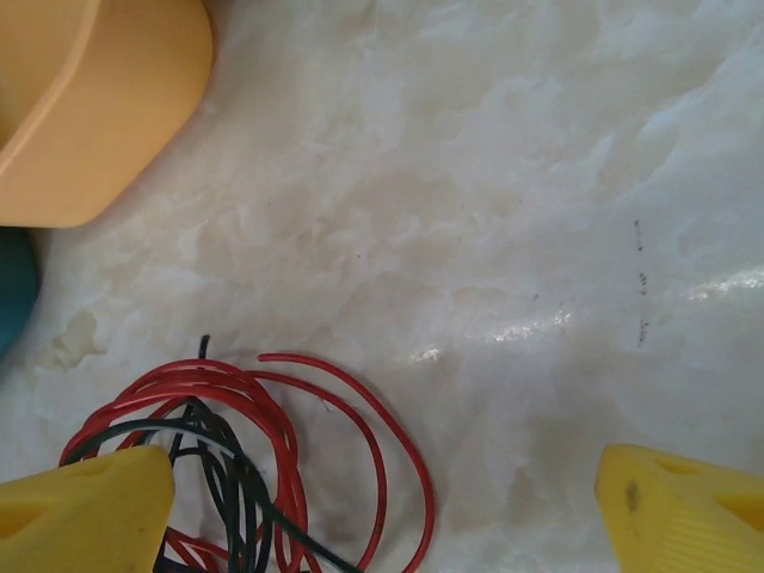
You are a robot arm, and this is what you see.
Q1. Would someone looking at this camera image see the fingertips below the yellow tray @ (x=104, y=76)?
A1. yes

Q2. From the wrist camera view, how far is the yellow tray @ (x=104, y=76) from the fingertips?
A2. 0.165 meters

